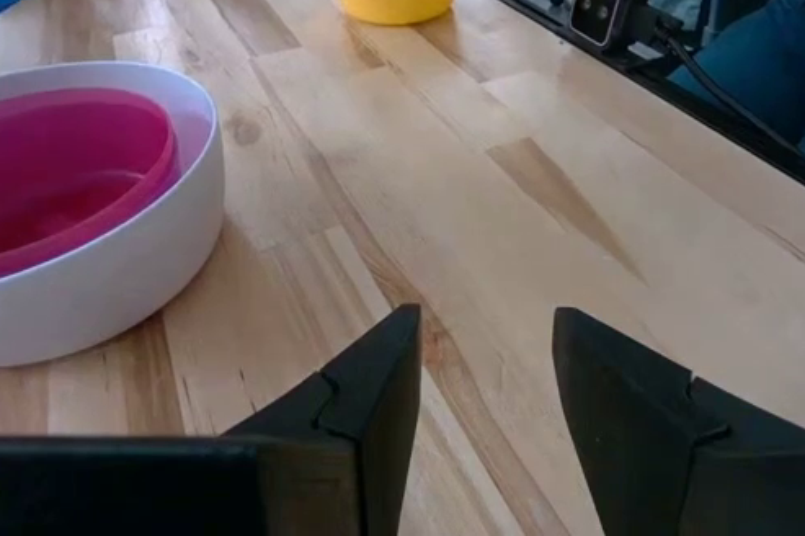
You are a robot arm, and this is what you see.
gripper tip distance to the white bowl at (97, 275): 156 mm
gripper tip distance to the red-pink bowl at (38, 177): 270 mm
